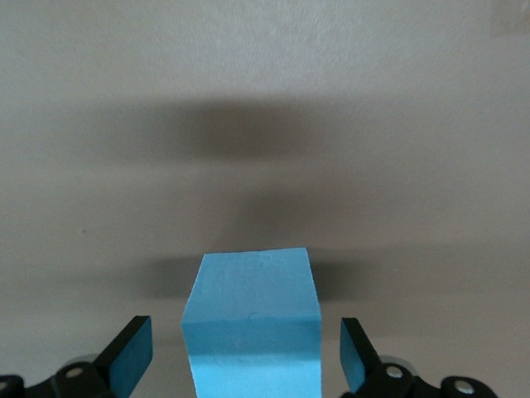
the blue block at (252,321) z distance from camera = 13 centimetres
